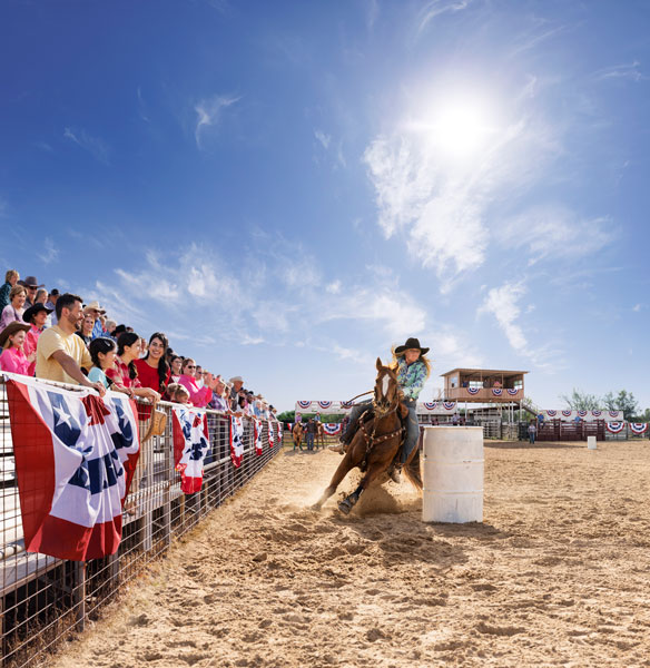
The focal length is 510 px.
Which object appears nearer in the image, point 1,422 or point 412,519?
point 1,422

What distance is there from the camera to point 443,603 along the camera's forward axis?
12.5 ft

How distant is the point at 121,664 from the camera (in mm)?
2961

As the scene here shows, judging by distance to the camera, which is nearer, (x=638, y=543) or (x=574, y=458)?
(x=638, y=543)

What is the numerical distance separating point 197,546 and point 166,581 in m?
1.21

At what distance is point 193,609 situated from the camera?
3750 mm

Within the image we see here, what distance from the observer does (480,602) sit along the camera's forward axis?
381cm

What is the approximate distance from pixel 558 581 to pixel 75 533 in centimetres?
376

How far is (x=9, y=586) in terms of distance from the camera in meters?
2.82

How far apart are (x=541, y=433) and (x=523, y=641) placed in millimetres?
41933

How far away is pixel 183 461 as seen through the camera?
19.3 ft

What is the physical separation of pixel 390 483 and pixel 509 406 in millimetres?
43914

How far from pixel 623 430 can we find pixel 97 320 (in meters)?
51.1

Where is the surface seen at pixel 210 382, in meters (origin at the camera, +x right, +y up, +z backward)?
(-2.29, -0.97, -10.31)

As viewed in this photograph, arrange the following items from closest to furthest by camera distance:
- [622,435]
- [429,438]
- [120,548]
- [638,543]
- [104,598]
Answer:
[104,598] → [120,548] → [638,543] → [429,438] → [622,435]

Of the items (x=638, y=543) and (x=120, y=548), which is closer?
(x=120, y=548)

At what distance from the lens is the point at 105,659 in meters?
3.02

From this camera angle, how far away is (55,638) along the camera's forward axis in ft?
10.4

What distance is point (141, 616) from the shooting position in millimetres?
3613

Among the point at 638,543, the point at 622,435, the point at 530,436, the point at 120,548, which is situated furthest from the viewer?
the point at 622,435

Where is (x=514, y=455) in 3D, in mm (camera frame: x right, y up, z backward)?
(8489, -5452, -23000)

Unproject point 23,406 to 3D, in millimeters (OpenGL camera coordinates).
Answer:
(-1628, -394, -2779)

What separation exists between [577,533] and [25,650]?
18.9ft
